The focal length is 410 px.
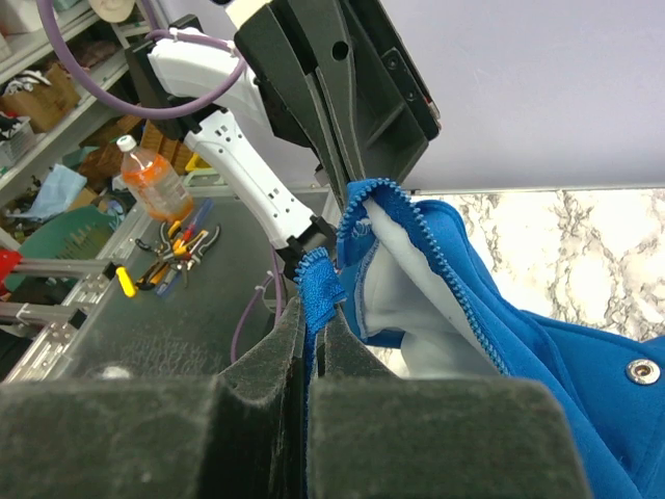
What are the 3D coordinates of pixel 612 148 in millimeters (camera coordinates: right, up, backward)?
(467, 176, -678)

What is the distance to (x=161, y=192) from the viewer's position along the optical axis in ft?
2.760

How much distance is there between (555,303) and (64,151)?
2.749m

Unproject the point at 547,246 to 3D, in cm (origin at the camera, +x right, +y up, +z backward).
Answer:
(33.6, 0.9, -64.2)

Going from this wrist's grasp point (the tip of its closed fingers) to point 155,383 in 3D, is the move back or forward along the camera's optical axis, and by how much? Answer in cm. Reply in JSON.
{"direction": "back", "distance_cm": 11.5}

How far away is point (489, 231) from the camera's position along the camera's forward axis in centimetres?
69.1

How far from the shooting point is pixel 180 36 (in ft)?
1.393

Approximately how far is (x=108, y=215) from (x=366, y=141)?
1359 mm

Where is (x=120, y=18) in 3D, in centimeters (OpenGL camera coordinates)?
(-112.4, 122.0, -209.4)

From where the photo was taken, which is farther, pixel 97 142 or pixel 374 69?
pixel 97 142

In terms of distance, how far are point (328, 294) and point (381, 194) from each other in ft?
0.124

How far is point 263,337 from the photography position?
2.138ft

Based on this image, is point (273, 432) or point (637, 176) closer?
point (273, 432)

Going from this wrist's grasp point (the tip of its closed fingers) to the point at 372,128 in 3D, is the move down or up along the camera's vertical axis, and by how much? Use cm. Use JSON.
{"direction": "up", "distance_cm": 8.0}

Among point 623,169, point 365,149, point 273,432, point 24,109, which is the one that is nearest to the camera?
point 273,432

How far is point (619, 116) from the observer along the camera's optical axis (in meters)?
0.636

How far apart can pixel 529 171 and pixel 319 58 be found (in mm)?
676

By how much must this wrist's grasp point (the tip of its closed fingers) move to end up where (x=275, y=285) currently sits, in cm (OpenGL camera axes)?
(-9.9, -3.8, -56.4)

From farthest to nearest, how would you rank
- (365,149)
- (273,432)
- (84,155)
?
(84,155), (365,149), (273,432)

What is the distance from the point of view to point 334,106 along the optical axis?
0.569ft

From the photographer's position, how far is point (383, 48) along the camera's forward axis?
20.7 centimetres

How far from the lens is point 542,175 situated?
0.745m

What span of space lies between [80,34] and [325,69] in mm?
3106

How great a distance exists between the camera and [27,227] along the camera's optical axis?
6.685 feet

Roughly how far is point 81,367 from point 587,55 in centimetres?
94.9

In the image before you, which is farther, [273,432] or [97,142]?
[97,142]

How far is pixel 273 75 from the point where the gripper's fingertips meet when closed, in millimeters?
114
